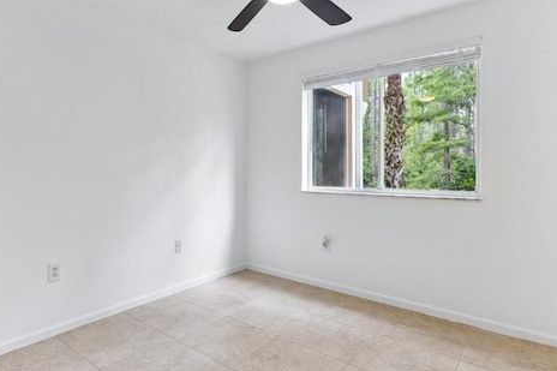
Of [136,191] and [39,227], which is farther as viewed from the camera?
[136,191]

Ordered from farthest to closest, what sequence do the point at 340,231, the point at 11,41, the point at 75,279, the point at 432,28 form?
the point at 340,231 > the point at 432,28 > the point at 75,279 > the point at 11,41

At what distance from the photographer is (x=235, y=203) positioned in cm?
396

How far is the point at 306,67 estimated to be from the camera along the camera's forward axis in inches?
141

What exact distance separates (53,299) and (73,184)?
32.1 inches

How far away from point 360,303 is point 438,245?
2.69 ft

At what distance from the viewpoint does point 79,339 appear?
7.58 feet

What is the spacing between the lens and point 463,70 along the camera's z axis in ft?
9.42

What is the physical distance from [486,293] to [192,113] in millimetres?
2864

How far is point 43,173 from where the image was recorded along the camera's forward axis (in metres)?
2.23

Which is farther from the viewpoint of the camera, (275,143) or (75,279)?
(275,143)

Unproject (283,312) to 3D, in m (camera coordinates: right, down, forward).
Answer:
(0.03, 1.03, 2.90)

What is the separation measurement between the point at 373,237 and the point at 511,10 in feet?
6.51

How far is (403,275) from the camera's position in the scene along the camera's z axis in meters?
3.10

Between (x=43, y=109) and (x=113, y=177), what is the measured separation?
70cm

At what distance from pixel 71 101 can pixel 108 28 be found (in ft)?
2.24

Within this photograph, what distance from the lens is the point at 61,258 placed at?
2362 millimetres

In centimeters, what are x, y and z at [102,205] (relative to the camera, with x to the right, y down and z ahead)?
(-138, 16, 260)

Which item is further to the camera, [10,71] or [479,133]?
[479,133]

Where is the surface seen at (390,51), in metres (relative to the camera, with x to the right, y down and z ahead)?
(0.95, -1.17, 3.09)

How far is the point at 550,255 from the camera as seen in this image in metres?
2.56

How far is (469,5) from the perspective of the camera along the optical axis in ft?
8.92

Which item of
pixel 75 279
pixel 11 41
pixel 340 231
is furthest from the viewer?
pixel 340 231
